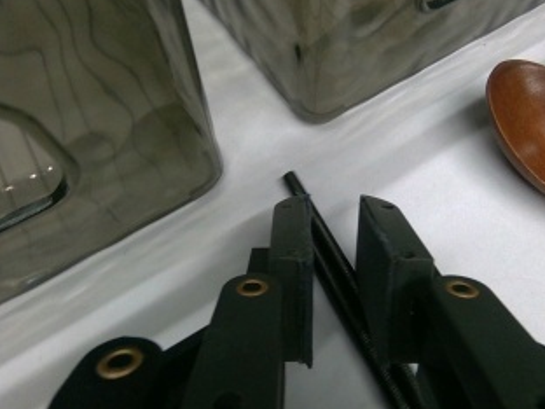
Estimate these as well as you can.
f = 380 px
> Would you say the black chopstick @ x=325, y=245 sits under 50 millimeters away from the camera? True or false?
False.
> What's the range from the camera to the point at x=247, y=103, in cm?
14 centimeters from the camera.
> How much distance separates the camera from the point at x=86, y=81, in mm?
I'd estimate 69 millimeters.
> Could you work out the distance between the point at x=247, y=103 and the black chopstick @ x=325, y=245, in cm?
That's roughly 6 centimeters.
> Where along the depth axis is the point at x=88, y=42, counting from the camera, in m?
Depth: 0.06 meters.
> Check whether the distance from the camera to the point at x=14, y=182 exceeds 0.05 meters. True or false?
True.
